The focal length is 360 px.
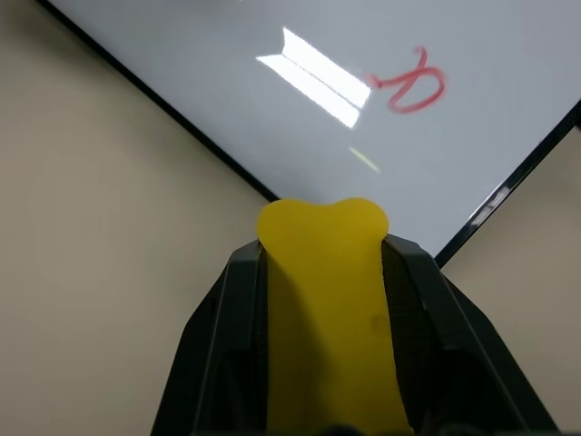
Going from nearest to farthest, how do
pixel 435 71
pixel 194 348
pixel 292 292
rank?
pixel 194 348
pixel 292 292
pixel 435 71

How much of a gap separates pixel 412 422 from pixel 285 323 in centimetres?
3.3

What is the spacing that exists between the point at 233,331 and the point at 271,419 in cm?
3.0

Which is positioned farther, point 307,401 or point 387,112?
point 387,112

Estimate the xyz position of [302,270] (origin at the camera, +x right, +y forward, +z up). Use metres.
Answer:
(0.004, 0.090, -0.013)

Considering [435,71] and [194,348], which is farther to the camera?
[435,71]

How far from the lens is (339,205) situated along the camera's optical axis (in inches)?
3.81

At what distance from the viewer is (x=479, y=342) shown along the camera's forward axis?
62 millimetres

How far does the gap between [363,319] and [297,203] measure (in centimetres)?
3.4

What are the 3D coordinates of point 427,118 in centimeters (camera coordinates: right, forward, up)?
(6.0, 15.1, 4.2)

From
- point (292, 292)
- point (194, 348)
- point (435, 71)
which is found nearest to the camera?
point (194, 348)

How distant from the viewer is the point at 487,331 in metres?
0.06

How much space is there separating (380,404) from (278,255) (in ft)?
0.13

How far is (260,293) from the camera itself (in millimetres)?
74

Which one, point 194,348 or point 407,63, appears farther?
point 407,63

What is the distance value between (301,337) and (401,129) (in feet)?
0.35

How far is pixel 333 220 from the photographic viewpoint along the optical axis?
3.74 inches

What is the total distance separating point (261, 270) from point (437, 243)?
99mm

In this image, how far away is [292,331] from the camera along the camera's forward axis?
0.08 m

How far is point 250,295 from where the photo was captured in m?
0.07

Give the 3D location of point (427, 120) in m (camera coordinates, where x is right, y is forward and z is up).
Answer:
(0.060, 0.151, 0.041)

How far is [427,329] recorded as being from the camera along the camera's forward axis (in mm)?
65

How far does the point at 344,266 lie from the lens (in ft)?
0.30
